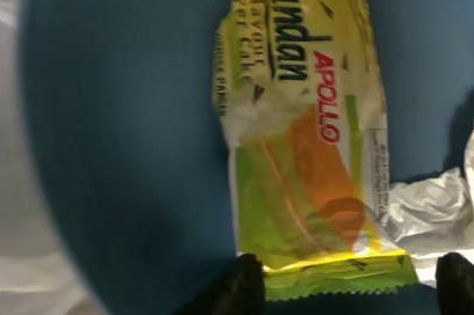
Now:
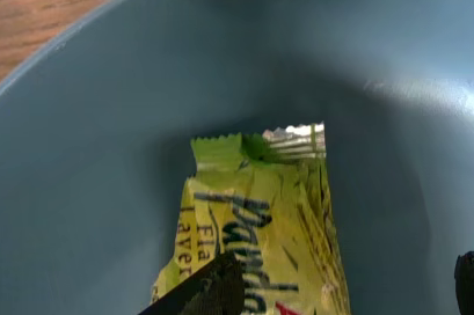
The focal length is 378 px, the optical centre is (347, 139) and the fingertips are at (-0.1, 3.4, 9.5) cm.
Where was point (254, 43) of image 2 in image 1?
out of view
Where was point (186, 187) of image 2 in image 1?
out of view
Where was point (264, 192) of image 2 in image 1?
out of view
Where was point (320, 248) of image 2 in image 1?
out of view
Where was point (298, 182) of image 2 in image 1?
out of view
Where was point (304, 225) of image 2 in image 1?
out of view
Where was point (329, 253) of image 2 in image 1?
[358, 3]
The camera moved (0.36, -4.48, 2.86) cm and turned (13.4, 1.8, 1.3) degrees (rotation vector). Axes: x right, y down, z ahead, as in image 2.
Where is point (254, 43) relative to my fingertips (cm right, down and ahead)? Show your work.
In image 1: out of view, so can't triangulate
Depth ≈ 9.6 cm
Right of the camera = (x - centre x) * depth / focal length = (254 - 347) * 9.6 / 378 = -2.4 cm
Down from the camera = (y - centre y) * depth / focal length = (43 - 139) * 9.6 / 378 = -2.4 cm
Offset = (right, down, depth) - fingertips = (-2.4, -2.4, 9.6) - (-0.1, 3.4, 9.5) = (-2.3, -5.8, 0.1) cm
Between the fingers? no
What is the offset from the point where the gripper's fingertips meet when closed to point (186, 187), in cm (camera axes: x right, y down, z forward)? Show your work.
In image 1: out of view, so can't triangulate
Depth ≈ 9.9 cm
Right of the camera = (x - centre x) * depth / focal length = (186 - 347) * 9.9 / 378 = -4.2 cm
Down from the camera = (y - centre y) * depth / focal length = (187 - 139) * 9.9 / 378 = 1.3 cm
Offset = (right, down, depth) - fingertips = (-4.2, 1.3, 9.9) - (-0.1, 3.4, 9.5) = (-4.1, -2.1, 0.4) cm
Between the fingers? maybe
